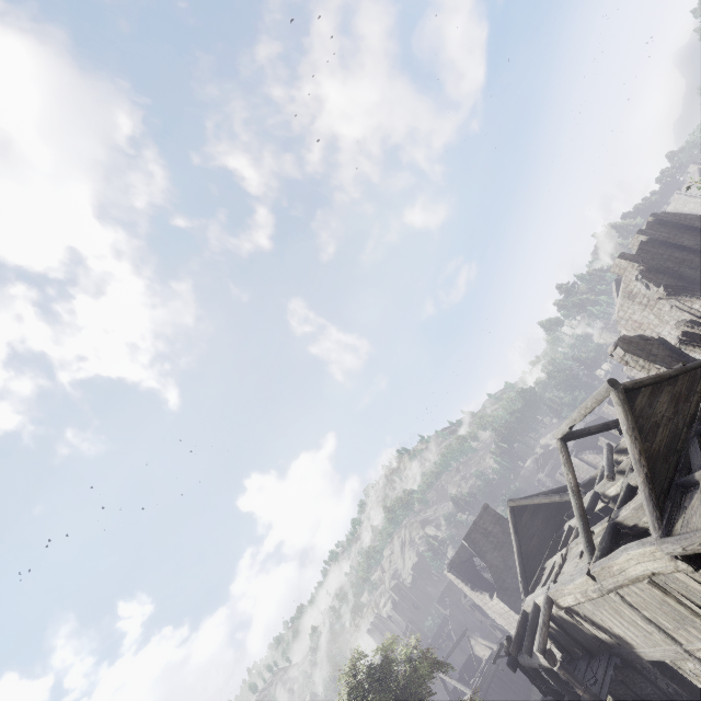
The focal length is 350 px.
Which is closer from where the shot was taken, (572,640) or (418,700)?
(572,640)

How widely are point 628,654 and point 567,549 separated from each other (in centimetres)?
420

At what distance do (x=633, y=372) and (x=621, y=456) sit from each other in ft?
55.3

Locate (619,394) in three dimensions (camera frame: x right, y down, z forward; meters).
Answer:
(9.70, 1.60, 12.64)

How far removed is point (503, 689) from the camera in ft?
103

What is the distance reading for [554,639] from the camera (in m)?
19.1

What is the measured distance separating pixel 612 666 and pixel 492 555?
15109mm

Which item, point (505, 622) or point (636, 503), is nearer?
point (636, 503)

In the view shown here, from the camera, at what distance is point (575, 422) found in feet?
49.9

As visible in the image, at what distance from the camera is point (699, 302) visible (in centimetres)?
2469

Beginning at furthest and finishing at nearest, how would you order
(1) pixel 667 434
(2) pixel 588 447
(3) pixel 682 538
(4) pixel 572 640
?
(2) pixel 588 447 > (4) pixel 572 640 > (1) pixel 667 434 > (3) pixel 682 538

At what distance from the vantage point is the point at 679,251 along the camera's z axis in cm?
2891

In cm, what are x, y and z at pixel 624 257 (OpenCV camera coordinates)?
(2196, -741, 2805)

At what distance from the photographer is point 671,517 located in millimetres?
10062

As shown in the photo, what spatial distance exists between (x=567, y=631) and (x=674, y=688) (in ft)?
14.1

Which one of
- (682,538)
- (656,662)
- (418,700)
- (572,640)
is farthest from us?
(418,700)

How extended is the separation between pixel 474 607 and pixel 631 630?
122ft

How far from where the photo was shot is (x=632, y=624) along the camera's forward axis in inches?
513

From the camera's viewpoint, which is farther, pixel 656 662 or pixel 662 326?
pixel 662 326

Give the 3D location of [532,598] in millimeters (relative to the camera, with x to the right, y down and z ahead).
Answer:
(9748, 13260, 18734)

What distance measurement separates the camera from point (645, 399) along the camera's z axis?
12734 mm

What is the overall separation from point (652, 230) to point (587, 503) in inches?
1050

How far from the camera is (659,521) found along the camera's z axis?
1010cm
